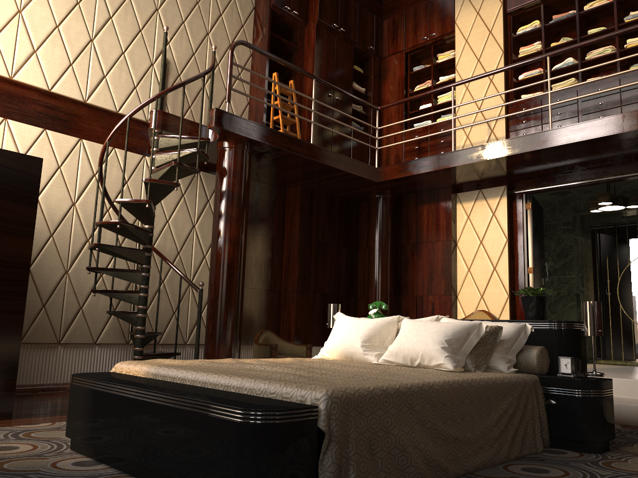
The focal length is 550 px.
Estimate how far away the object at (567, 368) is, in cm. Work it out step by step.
Endpoints: (558, 366), (578, 366)
Physical size: about 10.4 cm
Apparent size = 578 - 558 = 20 px
Depth = focal length * physical size / apparent size = 550 * 10.4 / 20 = 286.0 cm
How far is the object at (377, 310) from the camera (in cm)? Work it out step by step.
Endpoints: (368, 309), (388, 309)
Physical size: about 14.8 cm
Apparent size = 388 - 368 = 20 px
Depth = focal length * physical size / apparent size = 550 * 14.8 / 20 = 407.0 cm
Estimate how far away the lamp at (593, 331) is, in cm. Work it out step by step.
Endpoints: (591, 301), (595, 377)
Physical size: about 40.0 cm
Apparent size = sqrt((595 - 591)^2 + (377 - 301)^2) = 76 px
Depth = focal length * physical size / apparent size = 550 * 40.0 / 76 = 289.5 cm
